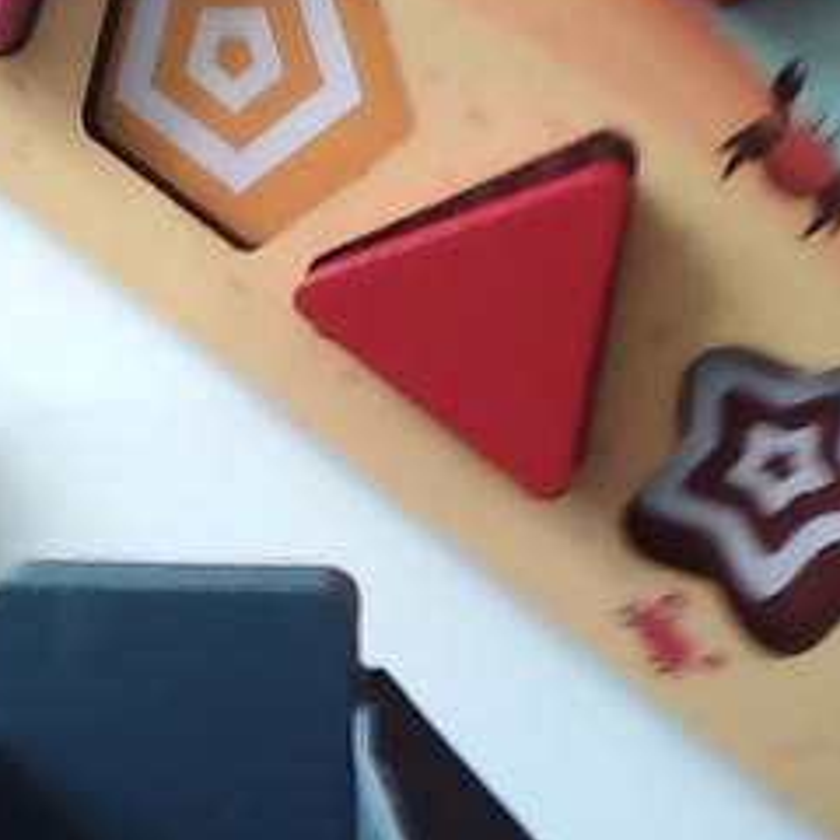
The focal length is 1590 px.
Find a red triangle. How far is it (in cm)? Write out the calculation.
Location: (491, 302)
Opposite edges: (417, 404), (621, 137)
Apparent span = √((621 − 417)² + (404 − 137)²) = 336 px
Actual span ≈ 3.5 cm
Depth = focal length × actual span ÷ apparent span = 1590 × 3.5 ÷ 336 = 16.6 cm
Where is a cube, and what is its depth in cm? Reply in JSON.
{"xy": [169, 768], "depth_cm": 11.1}
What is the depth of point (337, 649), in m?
0.110
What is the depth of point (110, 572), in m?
0.117
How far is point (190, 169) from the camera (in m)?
0.179
